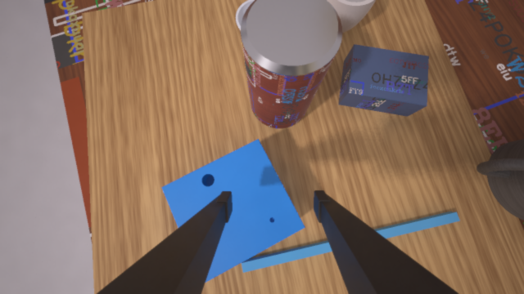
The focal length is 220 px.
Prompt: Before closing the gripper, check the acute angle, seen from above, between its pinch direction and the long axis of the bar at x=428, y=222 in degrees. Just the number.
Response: 12

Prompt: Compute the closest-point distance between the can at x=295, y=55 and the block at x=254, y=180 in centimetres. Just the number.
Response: 3

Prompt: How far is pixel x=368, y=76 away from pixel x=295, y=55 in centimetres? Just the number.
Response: 13

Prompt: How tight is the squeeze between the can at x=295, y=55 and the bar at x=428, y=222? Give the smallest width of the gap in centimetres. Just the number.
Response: 12

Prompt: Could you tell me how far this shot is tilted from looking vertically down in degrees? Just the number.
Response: 12

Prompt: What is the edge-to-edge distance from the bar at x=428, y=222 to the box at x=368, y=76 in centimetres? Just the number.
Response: 11

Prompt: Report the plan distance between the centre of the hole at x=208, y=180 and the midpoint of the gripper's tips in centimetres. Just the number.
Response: 6

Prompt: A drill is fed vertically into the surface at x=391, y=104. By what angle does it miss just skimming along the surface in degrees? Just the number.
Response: 1

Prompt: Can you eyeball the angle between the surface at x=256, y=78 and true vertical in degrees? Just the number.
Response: 0

